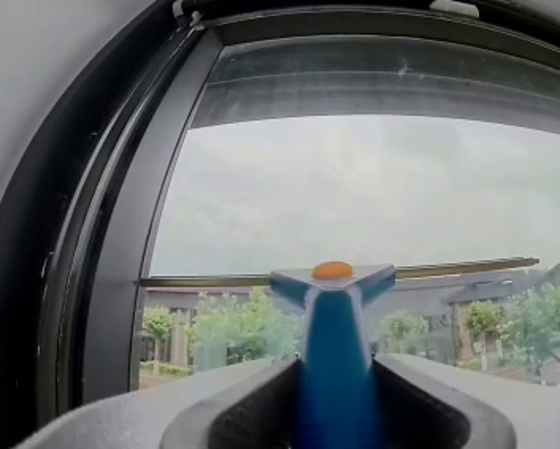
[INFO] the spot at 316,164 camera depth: 26 centimetres.
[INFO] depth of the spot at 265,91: 33 centimetres.
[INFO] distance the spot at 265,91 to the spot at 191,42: 13 centimetres.
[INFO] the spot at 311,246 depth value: 23 centimetres.
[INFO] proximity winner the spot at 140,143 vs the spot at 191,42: The spot at 140,143.
